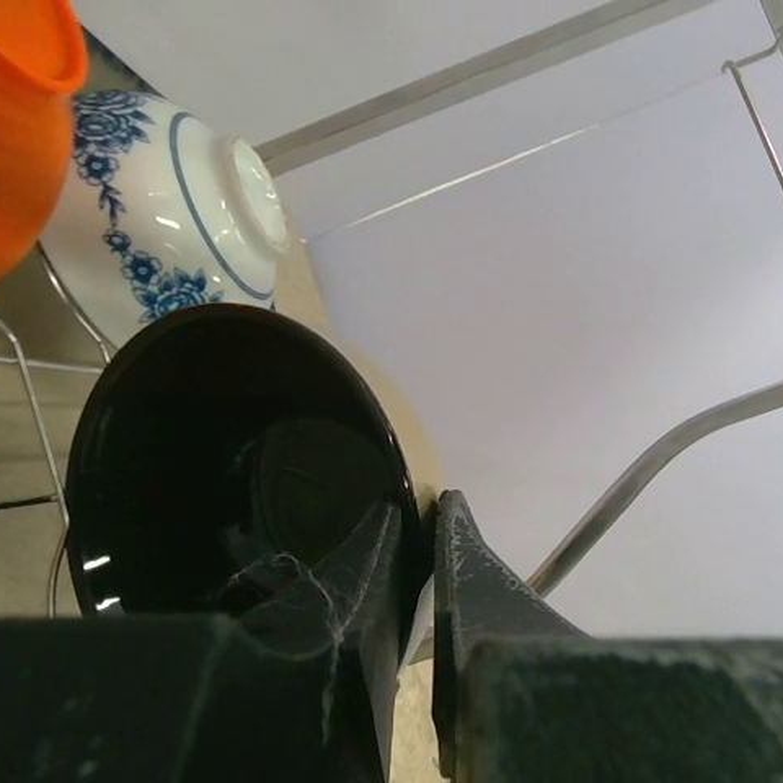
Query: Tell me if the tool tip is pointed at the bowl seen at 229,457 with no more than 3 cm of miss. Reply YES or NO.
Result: NO
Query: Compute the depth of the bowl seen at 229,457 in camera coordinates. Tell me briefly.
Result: The bowl seen at 229,457 sits about 18.1 cm away.
